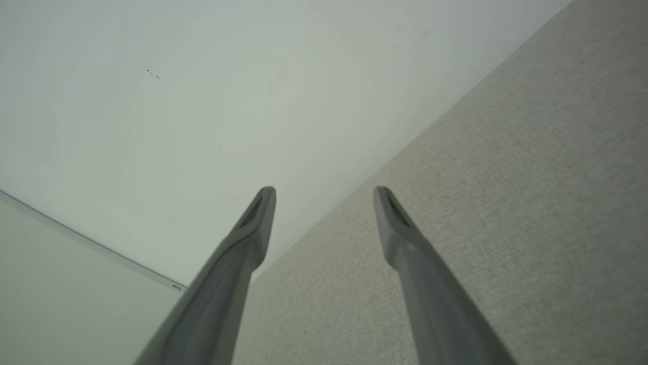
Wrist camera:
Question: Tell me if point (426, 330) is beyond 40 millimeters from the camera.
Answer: Yes.

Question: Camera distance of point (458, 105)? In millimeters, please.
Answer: Looks like 374 millimeters.

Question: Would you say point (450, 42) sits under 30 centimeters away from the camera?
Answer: No.

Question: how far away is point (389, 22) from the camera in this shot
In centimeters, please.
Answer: Looks like 49.6 centimeters.

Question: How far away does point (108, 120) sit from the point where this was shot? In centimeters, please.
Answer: Roughly 68.6 centimeters.

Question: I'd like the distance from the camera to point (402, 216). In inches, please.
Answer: About 3.5 inches from the camera.

